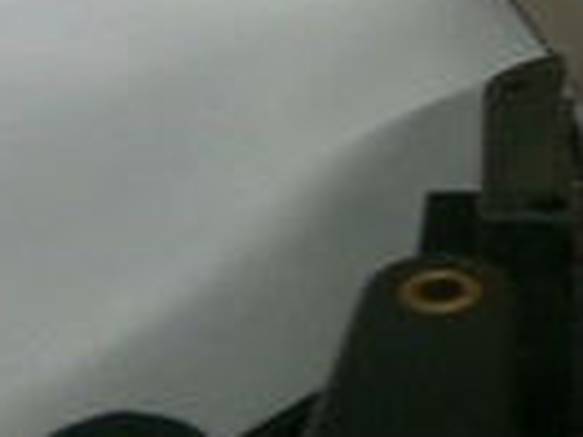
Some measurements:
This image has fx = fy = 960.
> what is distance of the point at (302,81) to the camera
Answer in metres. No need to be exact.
The point at (302,81) is at a depth of 0.13 metres.
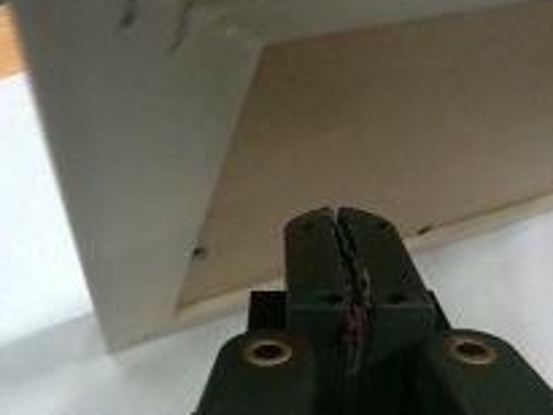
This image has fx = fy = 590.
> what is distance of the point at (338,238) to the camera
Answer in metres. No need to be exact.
The point at (338,238) is at a depth of 0.10 metres.
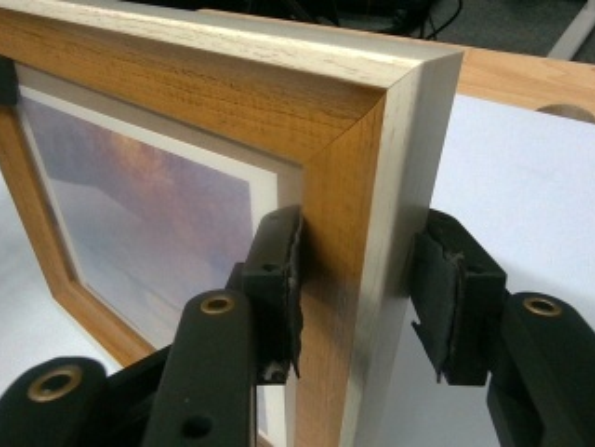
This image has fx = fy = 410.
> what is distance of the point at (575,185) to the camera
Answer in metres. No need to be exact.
The point at (575,185) is at a depth of 0.25 metres.
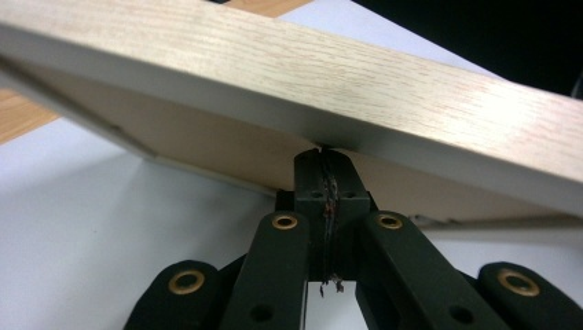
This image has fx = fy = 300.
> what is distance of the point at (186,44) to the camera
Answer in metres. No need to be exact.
The point at (186,44) is at a depth of 0.08 metres.
